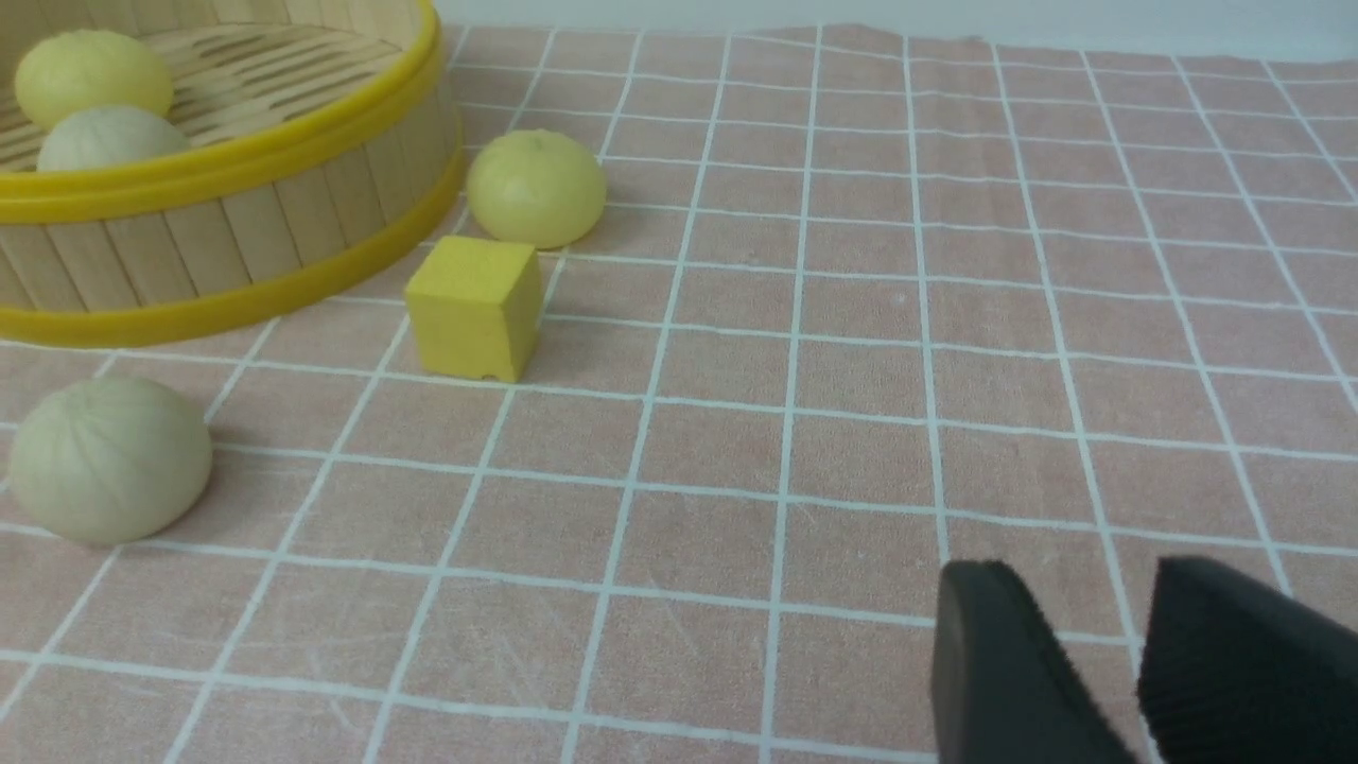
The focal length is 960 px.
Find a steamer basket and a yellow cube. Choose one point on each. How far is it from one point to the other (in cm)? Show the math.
Steamer basket: pixel (176, 247), depth ≈ 32.8 cm
Yellow cube: pixel (473, 290), depth ≈ 31.3 cm
Difference in the image plane ≈ 10.5 cm
Depth difference = 32.8 - 31.3 = 1.5 cm
Straight-line distance = √(difference in the image plane² + depth difference²) = √(10.5² + 1.5²) = 10.6 cm
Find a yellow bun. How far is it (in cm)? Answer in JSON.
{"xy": [91, 67], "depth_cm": 38.3}
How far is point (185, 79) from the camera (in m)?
0.44
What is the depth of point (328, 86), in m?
0.43
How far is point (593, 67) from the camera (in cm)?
52.5
